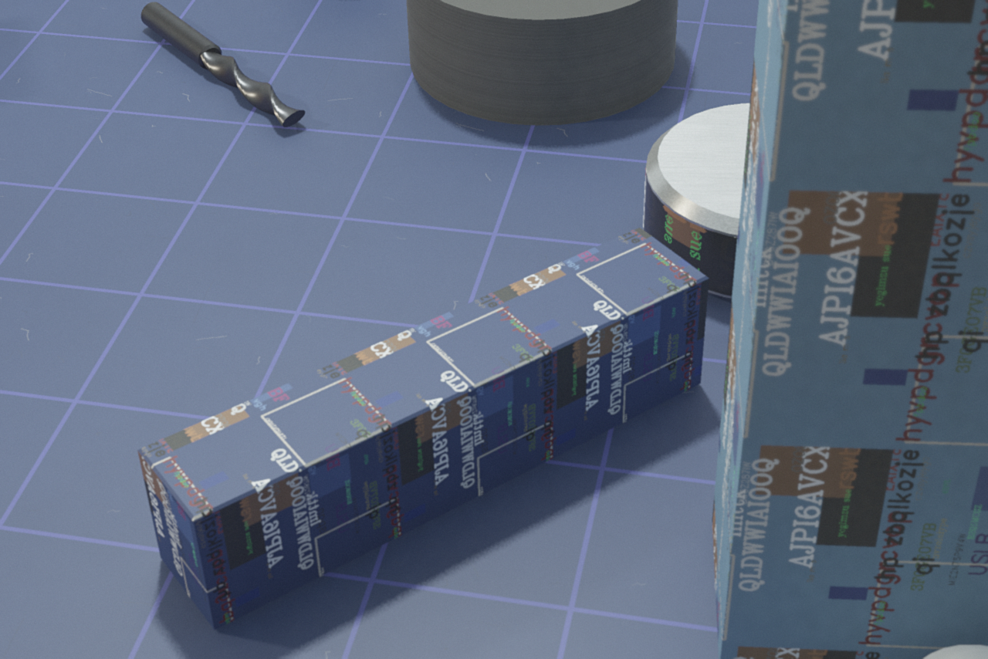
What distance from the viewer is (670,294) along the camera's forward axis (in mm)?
502

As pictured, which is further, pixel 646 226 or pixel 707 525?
pixel 646 226

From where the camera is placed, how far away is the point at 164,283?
1.920ft

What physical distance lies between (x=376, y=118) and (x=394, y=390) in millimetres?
228

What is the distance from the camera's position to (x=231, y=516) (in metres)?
0.44

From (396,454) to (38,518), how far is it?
11.6 centimetres

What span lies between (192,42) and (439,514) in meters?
0.30

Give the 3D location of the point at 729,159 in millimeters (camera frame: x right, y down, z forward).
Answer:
(83, -60, 577)

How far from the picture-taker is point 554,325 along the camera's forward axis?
49.0 centimetres

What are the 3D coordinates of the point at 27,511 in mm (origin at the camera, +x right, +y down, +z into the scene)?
(-142, 56, 497)

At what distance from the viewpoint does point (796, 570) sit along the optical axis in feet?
1.37

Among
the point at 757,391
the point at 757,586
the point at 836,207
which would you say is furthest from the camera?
the point at 757,586

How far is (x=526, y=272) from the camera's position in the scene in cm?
58.6

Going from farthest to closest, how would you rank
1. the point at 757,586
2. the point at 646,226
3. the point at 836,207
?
the point at 646,226
the point at 757,586
the point at 836,207

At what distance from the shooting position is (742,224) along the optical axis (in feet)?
1.34

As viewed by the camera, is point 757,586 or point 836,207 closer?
point 836,207

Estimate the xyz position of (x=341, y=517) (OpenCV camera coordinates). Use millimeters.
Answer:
(-43, 54, 464)

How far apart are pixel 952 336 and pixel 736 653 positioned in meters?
0.12

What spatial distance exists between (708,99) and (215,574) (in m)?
0.33

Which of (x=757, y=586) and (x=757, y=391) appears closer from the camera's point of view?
(x=757, y=391)

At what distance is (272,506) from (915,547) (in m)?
0.17

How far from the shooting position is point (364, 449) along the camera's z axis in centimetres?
45.5

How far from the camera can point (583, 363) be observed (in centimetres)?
49.3
